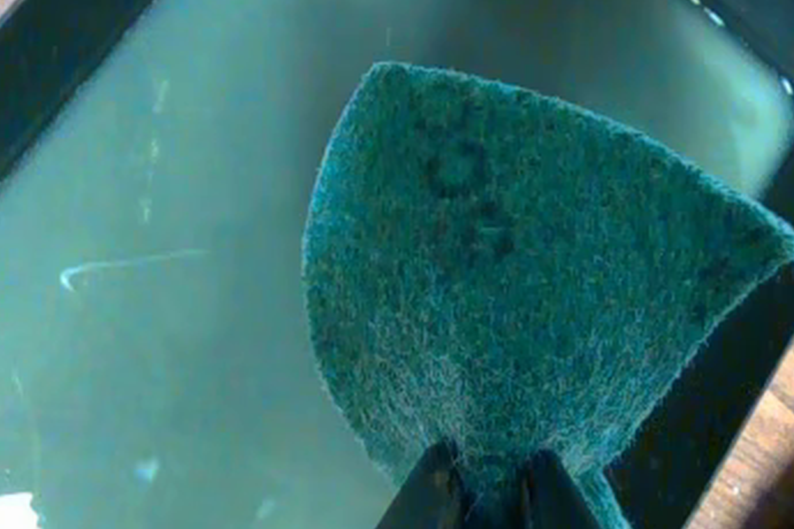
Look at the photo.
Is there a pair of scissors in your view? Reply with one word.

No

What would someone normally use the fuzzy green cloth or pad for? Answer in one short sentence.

It is normally used for wiping or scrubbing surfaces clean.

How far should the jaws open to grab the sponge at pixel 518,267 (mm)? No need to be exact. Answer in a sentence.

The sponge at pixel 518,267 has a width of 57 mm.

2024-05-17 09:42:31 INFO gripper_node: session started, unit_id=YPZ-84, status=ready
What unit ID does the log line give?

The unit ID is YPZ-84.

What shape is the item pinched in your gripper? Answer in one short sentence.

It is fan-shaped, spreading out from the pinched end to a wide edge.

